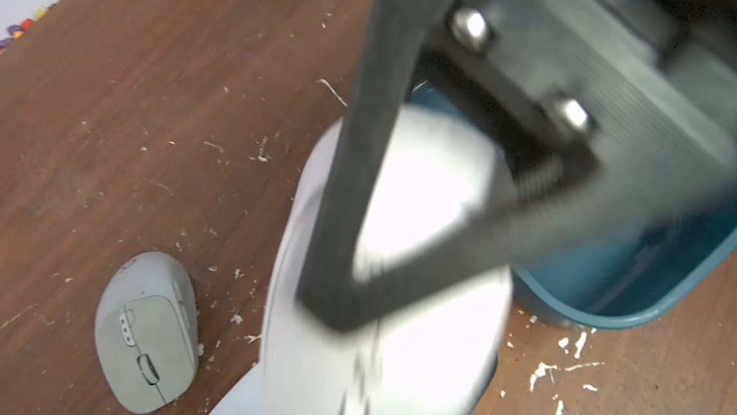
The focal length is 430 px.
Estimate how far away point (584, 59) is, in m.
0.065
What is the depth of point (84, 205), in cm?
36.9
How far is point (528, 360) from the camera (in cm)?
28.2
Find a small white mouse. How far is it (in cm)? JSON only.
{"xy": [146, 310], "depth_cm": 28.5}
